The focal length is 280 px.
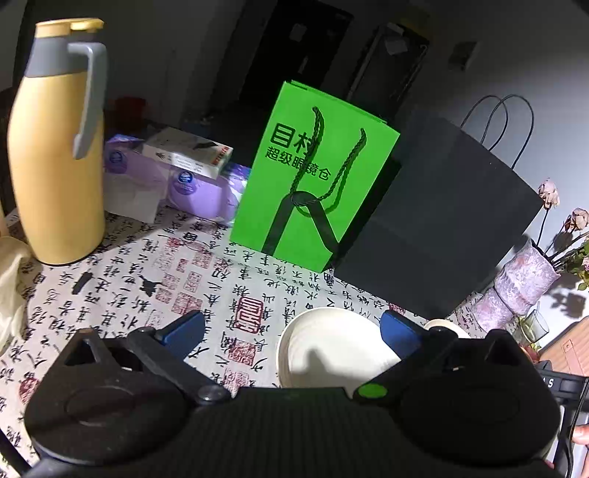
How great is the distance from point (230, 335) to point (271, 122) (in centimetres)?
29.5

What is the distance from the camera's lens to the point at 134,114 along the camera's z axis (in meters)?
2.230

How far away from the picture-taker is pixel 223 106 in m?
3.341

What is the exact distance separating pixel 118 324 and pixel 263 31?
15.322 ft

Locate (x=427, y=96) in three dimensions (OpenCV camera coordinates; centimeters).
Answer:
(124.4, -137.9, 205.6)

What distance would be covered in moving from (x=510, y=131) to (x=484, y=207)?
1207 mm

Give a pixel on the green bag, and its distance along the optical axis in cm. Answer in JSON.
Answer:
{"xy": [313, 176], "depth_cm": 39.7}

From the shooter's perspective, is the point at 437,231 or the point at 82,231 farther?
the point at 437,231

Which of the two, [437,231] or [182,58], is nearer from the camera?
[437,231]

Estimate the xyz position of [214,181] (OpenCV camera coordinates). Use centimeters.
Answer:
(-13.1, -10.5, 43.5)

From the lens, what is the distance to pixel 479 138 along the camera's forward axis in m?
1.298

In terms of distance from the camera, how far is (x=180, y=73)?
2.093 metres

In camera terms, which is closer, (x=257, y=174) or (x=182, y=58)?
(x=257, y=174)

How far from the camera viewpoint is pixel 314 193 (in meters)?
0.413

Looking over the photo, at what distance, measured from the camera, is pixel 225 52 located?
2639 mm

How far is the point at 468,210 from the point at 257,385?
16.16 inches

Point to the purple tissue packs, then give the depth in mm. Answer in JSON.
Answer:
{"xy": [183, 183], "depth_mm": 436}

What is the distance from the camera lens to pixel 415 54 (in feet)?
7.245

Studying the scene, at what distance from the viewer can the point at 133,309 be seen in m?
0.305

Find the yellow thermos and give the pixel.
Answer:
[55,146]
